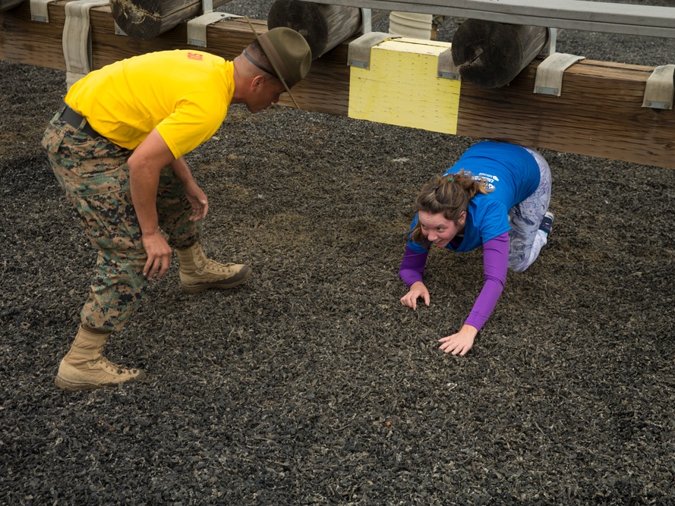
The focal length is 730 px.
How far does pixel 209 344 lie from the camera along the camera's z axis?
11.6ft

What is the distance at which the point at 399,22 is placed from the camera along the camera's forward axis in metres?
7.22

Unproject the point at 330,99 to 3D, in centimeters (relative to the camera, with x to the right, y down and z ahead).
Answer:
(-4, -88, 422)

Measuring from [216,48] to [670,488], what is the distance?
3.25 m

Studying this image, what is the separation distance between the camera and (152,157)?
2.62 metres

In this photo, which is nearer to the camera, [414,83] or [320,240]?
[414,83]

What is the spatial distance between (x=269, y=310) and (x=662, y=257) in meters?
2.51

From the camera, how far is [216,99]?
2715 millimetres

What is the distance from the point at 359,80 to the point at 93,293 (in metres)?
1.90

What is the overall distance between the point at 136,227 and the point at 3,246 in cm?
188

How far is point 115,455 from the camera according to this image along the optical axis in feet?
9.16

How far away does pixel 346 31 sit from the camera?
3.95 meters

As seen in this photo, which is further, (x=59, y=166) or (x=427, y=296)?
(x=427, y=296)

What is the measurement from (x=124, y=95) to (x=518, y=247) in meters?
2.44

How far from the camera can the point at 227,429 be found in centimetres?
296

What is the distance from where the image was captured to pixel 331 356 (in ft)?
11.4

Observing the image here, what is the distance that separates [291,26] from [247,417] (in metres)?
2.03

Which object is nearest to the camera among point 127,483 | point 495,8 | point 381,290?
point 127,483

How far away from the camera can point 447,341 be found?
354cm

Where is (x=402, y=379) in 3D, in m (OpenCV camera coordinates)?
(0.29, 0.57, 3.29)

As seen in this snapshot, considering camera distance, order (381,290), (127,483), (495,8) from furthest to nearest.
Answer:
1. (381,290)
2. (495,8)
3. (127,483)

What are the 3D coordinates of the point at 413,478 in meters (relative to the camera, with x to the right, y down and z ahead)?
(0.28, 0.84, 2.73)

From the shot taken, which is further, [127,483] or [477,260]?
[477,260]
